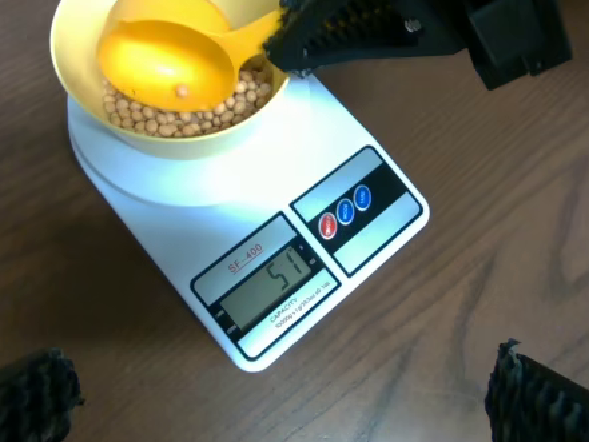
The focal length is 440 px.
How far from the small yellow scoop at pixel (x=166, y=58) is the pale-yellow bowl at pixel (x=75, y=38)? about 5.8 cm
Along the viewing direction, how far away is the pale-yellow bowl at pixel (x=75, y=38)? about 21.5 cm
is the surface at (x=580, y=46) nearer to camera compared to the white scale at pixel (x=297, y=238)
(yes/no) no
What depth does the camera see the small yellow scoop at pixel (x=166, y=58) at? about 19.6 cm
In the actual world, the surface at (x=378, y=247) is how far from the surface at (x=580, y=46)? about 26.0 cm
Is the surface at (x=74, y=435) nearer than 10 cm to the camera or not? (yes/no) no
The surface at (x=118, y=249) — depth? about 25.6 cm
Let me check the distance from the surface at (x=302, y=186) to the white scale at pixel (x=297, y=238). about 3.2 cm
